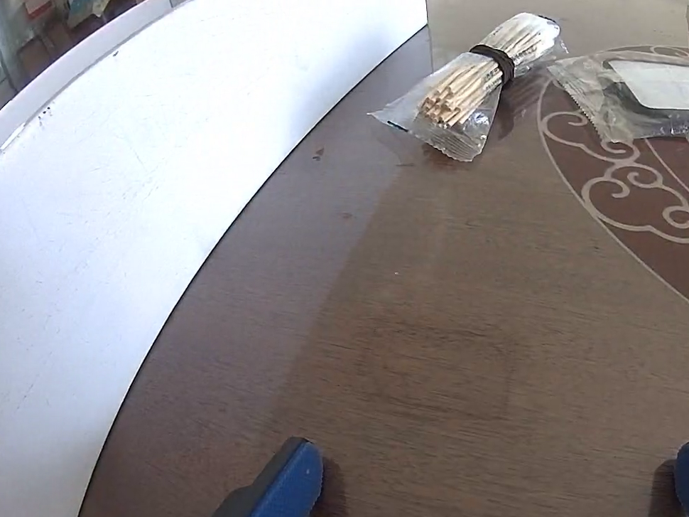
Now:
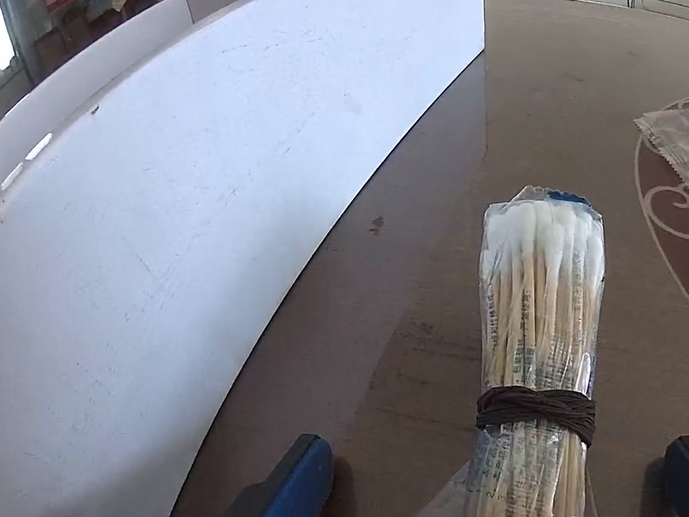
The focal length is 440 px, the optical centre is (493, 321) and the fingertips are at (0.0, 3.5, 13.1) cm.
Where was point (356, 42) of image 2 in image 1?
[302, 16]
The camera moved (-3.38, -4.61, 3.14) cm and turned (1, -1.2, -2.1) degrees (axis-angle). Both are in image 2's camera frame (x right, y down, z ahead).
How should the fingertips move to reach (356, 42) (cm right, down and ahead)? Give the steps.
In image 1: (302, 16)
Lens distortion: too large to triangulate
Depth by eye ≈ 14.6 cm
Right of the camera ≈ -5.6 cm
Down from the camera ≈ -11.3 cm
From the fingertips = (right, down, depth) − fingertips = (-5.6, -11.3, 14.6) − (0.0, 3.5, 13.1) = (-5.6, -14.8, 1.5) cm
Between the fingers? no
